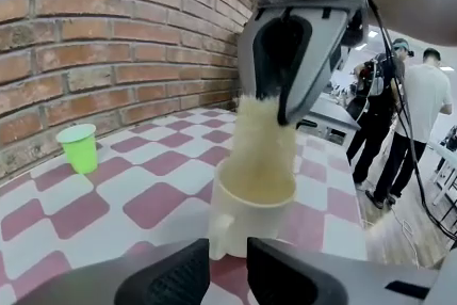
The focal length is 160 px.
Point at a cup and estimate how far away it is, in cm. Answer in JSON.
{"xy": [237, 219], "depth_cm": 13.7}
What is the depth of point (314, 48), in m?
0.099
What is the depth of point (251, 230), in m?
0.141
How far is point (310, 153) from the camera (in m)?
0.452
